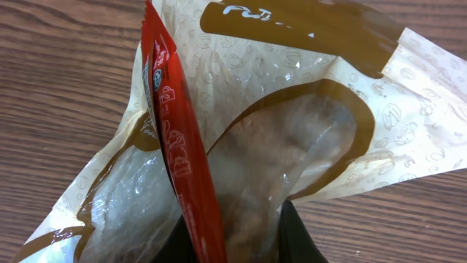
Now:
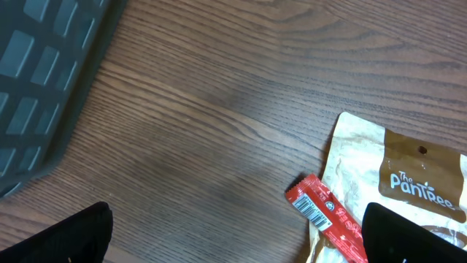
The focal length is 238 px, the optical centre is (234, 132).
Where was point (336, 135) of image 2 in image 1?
out of view
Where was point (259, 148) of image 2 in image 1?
[78, 41]
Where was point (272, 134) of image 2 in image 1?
[95, 13]
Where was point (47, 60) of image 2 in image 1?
out of view
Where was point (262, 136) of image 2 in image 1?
[79, 20]
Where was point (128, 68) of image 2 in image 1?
out of view
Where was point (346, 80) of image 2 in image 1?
out of view
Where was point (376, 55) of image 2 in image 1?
out of view
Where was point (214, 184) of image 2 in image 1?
[15, 117]
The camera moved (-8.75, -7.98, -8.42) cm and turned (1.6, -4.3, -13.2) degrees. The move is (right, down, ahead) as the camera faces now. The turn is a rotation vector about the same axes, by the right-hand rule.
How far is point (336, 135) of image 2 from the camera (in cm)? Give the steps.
In image 1: out of view, so can't triangulate
Depth: about 21.9 cm
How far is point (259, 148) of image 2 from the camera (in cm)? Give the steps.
In image 1: (78, 41)
Lens distortion: small
With the camera's turn undone = (78, 41) rotated by (-1.6, 4.3, 13.2) degrees = (126, 23)
Shift in x = 126 - 259 = -133 px
Pixels from centre = 126 - 234 = -108 px
Depth = (focal length * move right - pixels from centre * move ahead) / shift = (238 * (-8.75) - (-108) * (-8.42)) / (-133) = (-2082.5 - 909.36) / (-133) = -2991.86 / (-133) = 22.5 cm
